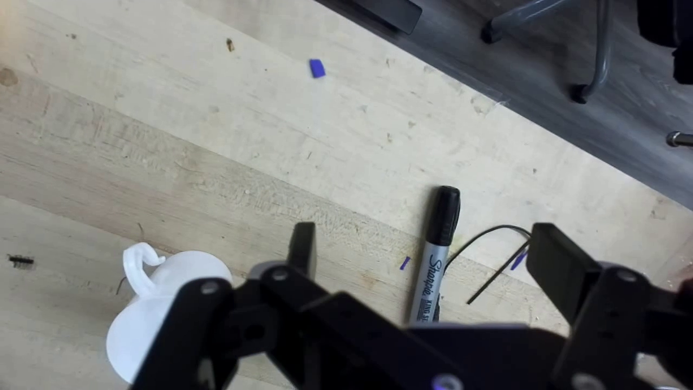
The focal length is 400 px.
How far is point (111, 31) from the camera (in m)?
0.281
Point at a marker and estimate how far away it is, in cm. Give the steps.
Position in the image: (432, 271)
Edges: (420, 253), (446, 258)
Size in the image = sqrt((446 - 420)^2 + (258 - 253)^2) = 26 px
True size: about 2.3 cm
Distance from the camera = focal length * true size / size in the image = 400 * 2.3 / 26 = 35.4 cm
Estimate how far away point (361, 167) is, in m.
0.337
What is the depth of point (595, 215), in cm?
38.8
